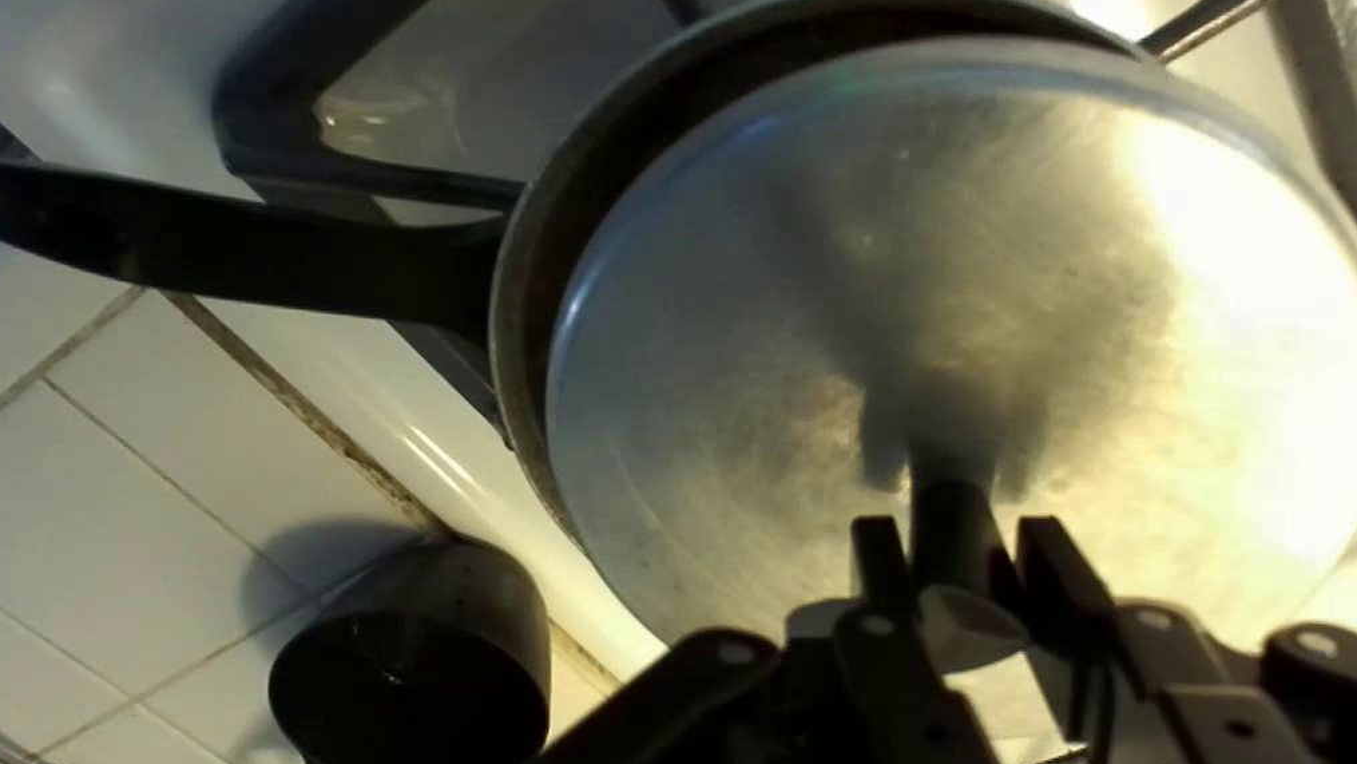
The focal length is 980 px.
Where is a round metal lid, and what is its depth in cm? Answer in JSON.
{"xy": [754, 379], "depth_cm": 16.6}
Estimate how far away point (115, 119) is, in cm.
26.2
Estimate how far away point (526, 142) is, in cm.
26.4
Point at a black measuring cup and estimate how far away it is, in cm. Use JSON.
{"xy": [460, 618], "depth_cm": 31.2}
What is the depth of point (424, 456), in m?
0.32
